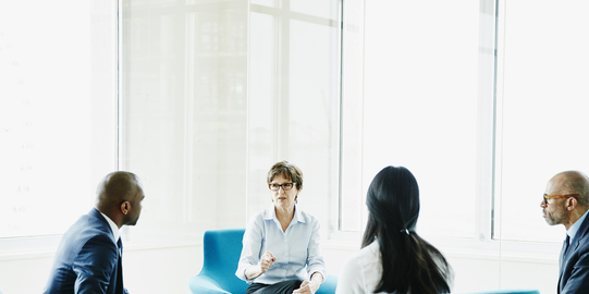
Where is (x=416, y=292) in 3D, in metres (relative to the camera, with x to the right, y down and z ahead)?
(0.41, 0.48, 2.01)

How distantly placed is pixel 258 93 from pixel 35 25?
1741mm

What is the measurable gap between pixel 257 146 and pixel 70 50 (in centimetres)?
161

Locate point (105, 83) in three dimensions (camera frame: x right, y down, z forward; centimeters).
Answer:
(-142, -48, 451)

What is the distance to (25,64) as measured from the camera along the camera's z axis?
414 centimetres

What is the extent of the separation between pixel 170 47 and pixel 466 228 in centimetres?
264

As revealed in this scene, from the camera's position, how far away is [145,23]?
4641mm

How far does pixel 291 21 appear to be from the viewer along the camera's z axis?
4.90m

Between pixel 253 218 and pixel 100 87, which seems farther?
pixel 100 87

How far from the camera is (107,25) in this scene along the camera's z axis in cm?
449

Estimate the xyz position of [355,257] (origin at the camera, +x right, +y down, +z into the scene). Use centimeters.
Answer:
(20, 37, 201)

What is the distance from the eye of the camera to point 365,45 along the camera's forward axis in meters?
4.76

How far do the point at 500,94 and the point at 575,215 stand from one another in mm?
1344

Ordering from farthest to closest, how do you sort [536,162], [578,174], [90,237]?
1. [536,162]
2. [578,174]
3. [90,237]

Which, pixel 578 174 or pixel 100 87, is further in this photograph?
pixel 100 87

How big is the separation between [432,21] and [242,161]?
1.86 metres

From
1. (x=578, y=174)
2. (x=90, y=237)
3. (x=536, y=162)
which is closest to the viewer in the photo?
(x=90, y=237)

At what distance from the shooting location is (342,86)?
16.2 feet

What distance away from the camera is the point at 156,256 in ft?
15.3

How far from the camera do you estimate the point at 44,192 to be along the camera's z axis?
4270 millimetres

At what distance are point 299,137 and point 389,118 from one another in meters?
0.75

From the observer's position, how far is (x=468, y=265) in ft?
13.8
